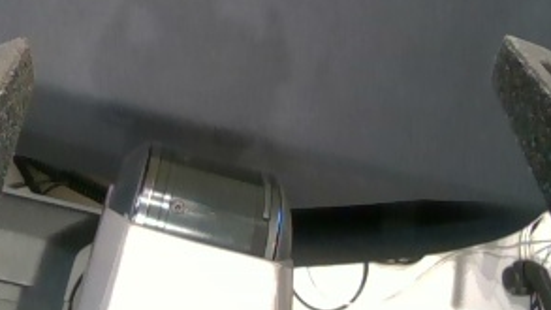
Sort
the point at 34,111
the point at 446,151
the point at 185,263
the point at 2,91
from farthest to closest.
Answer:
the point at 446,151 > the point at 34,111 > the point at 185,263 > the point at 2,91

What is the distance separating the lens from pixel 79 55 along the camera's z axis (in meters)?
0.388

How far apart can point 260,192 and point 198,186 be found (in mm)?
27

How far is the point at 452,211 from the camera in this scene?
0.545 metres

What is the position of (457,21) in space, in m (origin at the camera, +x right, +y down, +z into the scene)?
(0.137, -0.102, 0.471)

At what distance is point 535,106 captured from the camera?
0.115 m

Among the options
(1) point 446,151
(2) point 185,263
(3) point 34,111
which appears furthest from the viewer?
(1) point 446,151

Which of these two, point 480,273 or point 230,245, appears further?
point 480,273

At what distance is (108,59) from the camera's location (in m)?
0.393

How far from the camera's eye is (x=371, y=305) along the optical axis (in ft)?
4.073

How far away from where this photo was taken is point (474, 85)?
469 mm

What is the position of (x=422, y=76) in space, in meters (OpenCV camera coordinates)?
(0.106, -0.059, 0.457)

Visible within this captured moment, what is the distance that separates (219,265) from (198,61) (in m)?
0.193

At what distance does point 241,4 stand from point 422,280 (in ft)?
3.209

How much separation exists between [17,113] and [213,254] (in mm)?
153

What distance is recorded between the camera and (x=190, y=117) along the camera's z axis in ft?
1.332

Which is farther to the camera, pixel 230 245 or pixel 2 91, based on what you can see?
pixel 230 245

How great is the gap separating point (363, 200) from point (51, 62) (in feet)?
0.832

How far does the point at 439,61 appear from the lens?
46.3 centimetres

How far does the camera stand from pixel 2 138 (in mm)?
104

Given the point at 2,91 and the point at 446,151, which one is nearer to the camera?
the point at 2,91

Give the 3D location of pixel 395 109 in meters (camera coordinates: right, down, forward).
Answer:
(0.085, -0.033, 0.449)

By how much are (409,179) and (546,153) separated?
0.348 metres
